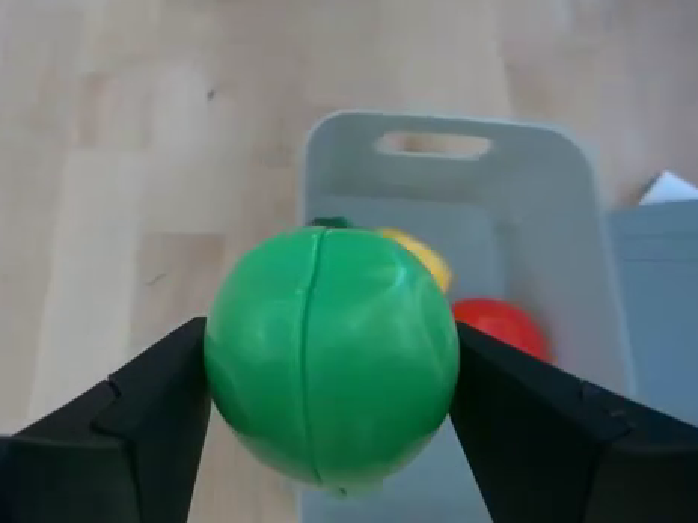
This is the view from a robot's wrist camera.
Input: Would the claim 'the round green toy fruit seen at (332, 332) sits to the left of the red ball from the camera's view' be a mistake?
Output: no
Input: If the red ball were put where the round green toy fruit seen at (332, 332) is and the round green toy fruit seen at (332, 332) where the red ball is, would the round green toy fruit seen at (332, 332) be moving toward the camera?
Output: no
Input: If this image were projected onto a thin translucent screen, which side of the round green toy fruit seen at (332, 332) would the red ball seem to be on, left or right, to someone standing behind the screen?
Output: left
